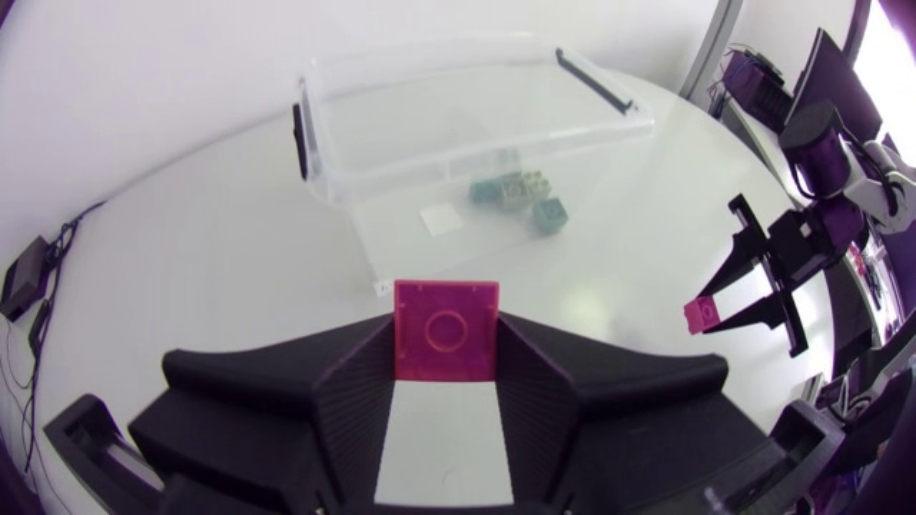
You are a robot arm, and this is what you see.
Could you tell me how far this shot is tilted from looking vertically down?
Around 32°
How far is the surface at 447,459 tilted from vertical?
Around 90°
